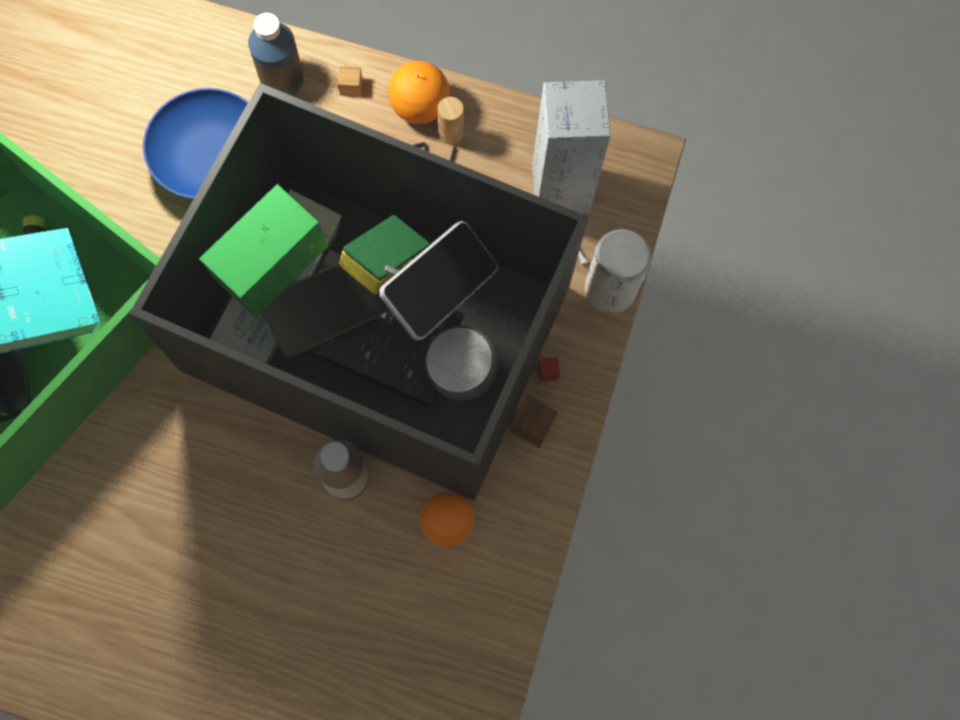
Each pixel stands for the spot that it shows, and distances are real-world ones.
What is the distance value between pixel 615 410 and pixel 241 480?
102.3 cm

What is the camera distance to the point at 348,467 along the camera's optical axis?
3.983 ft

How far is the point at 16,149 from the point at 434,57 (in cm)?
125.1

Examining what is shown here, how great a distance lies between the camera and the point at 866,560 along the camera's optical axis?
2.103 m

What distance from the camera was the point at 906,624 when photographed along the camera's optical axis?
2069mm

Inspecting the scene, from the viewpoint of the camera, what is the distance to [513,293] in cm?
139.5

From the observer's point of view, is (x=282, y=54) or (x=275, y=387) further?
(x=282, y=54)

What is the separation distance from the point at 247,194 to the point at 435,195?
0.227 meters

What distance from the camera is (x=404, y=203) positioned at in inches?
53.23

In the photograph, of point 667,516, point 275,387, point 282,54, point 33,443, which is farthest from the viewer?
point 667,516

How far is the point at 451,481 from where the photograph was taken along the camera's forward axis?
4.146ft

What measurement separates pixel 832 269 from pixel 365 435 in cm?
138.5

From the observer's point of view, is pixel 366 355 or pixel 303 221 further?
pixel 366 355

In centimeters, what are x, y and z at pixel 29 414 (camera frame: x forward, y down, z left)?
(121.9, 6.1, 50.1)

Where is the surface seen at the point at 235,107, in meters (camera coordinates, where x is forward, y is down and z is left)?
(1.440, -0.332, 0.321)

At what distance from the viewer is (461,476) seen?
1.207 meters

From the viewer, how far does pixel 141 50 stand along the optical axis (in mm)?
1490
